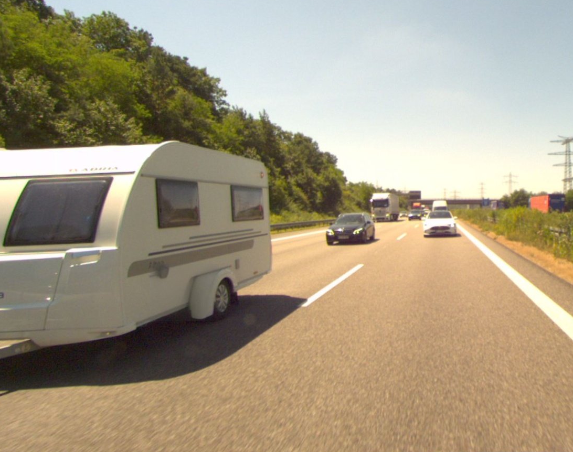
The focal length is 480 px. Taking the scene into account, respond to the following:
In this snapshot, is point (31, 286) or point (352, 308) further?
point (352, 308)

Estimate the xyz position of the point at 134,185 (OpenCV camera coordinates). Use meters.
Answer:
(-1.54, -0.45, 6.06)

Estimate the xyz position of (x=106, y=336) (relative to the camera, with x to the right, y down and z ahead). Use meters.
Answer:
(-1.64, 1.10, 5.59)

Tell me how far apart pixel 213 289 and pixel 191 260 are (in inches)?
26.0

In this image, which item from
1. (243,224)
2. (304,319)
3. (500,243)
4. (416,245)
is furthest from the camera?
(416,245)

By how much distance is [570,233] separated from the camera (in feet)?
41.5

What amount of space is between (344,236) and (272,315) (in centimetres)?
1440

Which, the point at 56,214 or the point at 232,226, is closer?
the point at 56,214

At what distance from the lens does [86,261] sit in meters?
5.83

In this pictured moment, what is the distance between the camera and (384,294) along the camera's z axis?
931cm

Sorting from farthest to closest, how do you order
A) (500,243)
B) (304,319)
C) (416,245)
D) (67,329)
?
(416,245)
(500,243)
(304,319)
(67,329)

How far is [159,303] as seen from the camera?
244 inches

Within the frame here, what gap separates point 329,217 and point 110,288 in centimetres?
6146

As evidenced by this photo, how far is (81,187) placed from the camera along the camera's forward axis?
20.6 feet

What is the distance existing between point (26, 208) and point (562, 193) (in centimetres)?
6878

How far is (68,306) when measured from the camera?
18.7ft

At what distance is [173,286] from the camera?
6483 millimetres

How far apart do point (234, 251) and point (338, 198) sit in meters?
71.2

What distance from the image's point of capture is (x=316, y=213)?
65.7 m

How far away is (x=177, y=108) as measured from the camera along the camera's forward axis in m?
45.8

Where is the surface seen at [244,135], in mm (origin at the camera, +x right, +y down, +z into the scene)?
(-4142, -10777, 61264)

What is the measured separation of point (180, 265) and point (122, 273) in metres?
1.07

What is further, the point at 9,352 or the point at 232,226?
the point at 232,226
